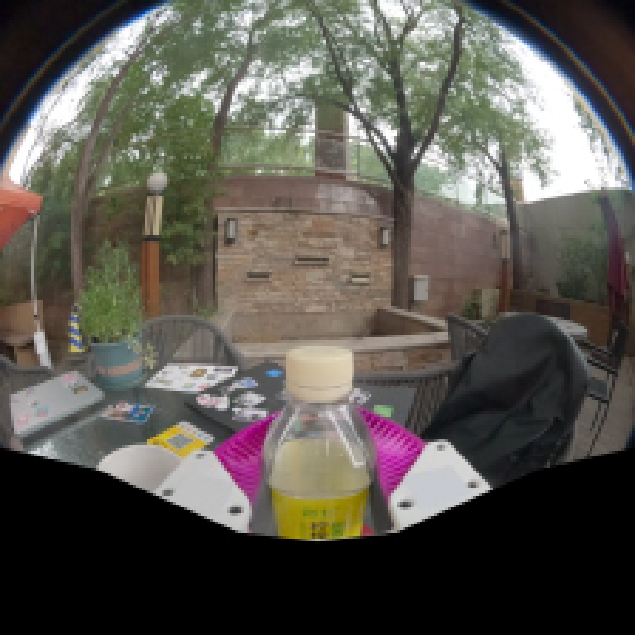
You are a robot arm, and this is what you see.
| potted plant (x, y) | 111,307 |
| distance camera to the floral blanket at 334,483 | no floral blanket in view |
